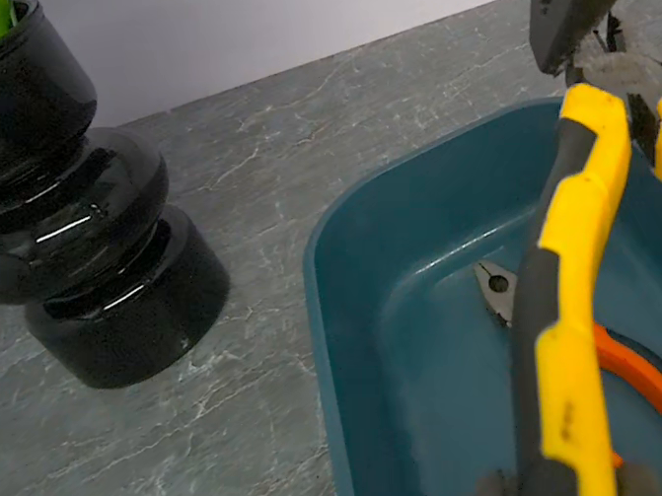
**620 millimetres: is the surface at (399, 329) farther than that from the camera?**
no

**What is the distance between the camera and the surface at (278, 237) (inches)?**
I'd say 18.7 inches.

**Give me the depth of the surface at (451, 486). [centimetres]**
Estimated at 29.5 centimetres.

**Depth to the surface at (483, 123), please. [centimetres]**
Roughly 35.2 centimetres.

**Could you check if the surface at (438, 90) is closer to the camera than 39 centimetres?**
no

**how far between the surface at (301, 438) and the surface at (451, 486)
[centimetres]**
8.7 centimetres

